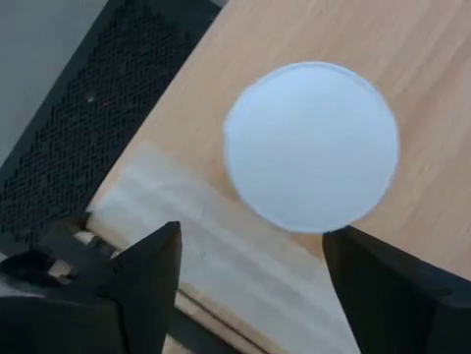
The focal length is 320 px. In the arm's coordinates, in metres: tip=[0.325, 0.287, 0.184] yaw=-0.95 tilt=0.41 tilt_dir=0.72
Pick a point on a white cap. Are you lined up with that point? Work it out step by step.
White cap: at (310, 147)
Where the gripper would land: (249, 227)
Error right in the image ≈ 0.014 m
Error up in the image ≈ 0.026 m
Image right, in the arm's axes = (cos(yaw), sin(yaw)) = (cos(-0.95), sin(-0.95)) = (0.582, -0.813)
Image up, in the arm's axes = (-sin(yaw), cos(yaw)) = (0.813, 0.582)
Move = error right × image right + error up × image up = 0.014 × (0.582, -0.813) + 0.026 × (0.813, 0.582) = (0.029, 0.004) m
Goal = tip + move = (0.325, 0.287) + (0.029, 0.004) = (0.354, 0.291) m
Length of the move = √(0.029² + 0.004²) = 0.029 m
Lined up (within 0.02 m)? 0.029 ≥ 0.02, so no
